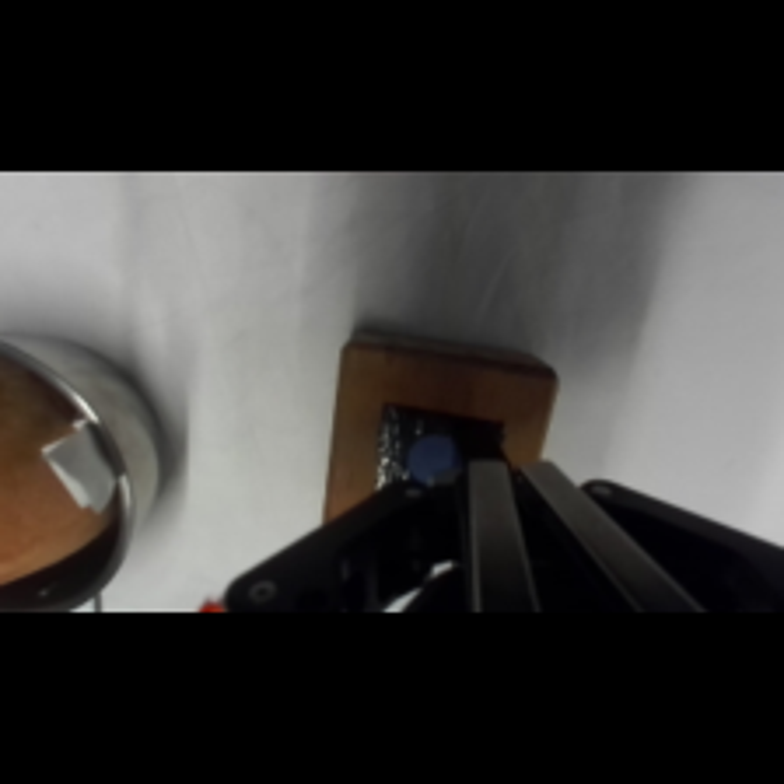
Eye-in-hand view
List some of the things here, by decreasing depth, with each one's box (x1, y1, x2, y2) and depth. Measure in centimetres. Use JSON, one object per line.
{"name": "silver metal bowl", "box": [0, 336, 161, 612], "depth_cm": 18.1}
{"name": "brown wooden block", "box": [326, 336, 556, 522], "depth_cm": 16.7}
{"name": "white paper piece", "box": [42, 420, 116, 514], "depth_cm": 15.4}

